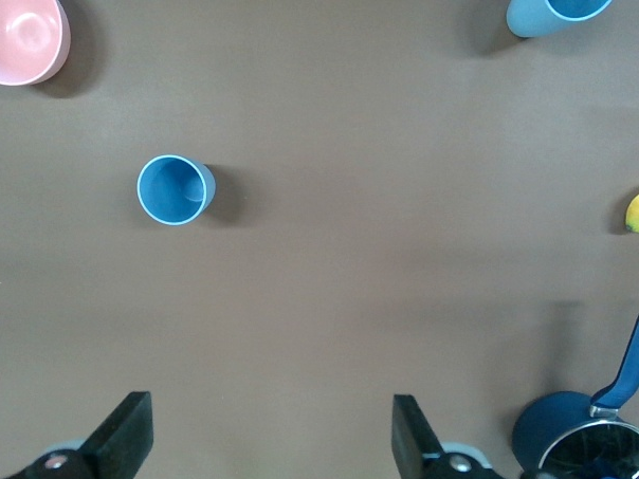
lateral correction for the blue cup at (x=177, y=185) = Left
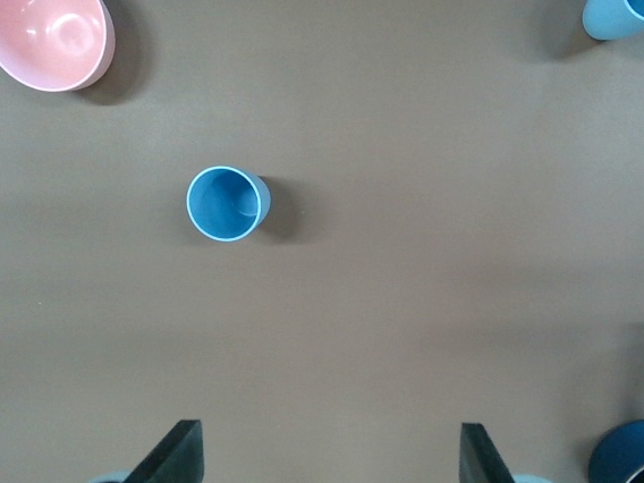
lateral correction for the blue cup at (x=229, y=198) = Left
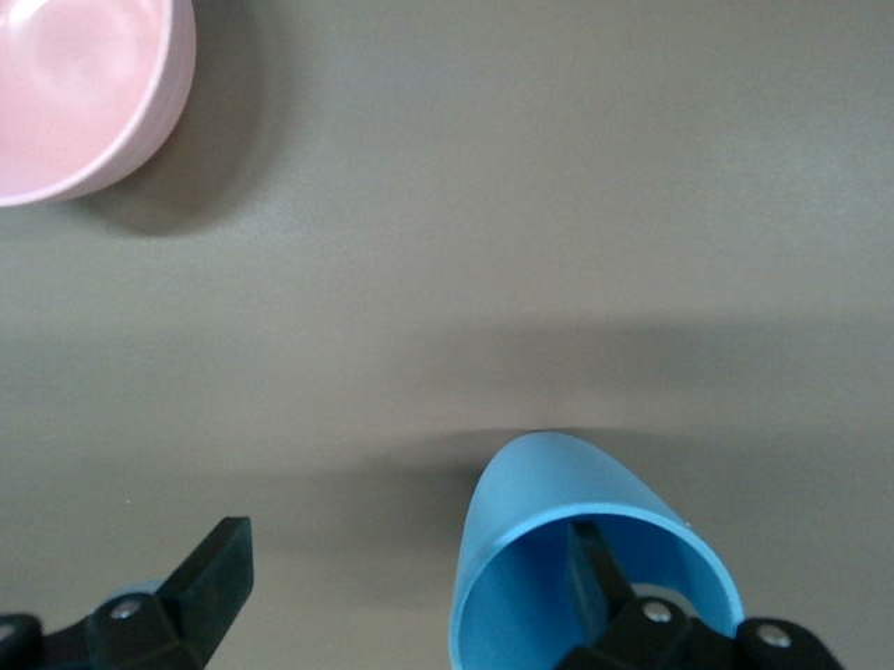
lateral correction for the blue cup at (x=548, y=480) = Right
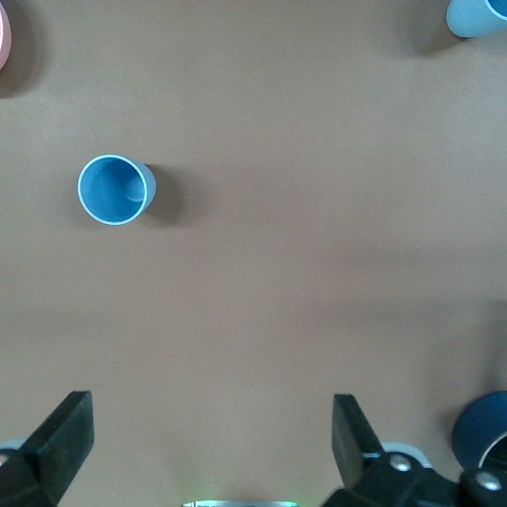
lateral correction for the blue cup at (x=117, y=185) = Left
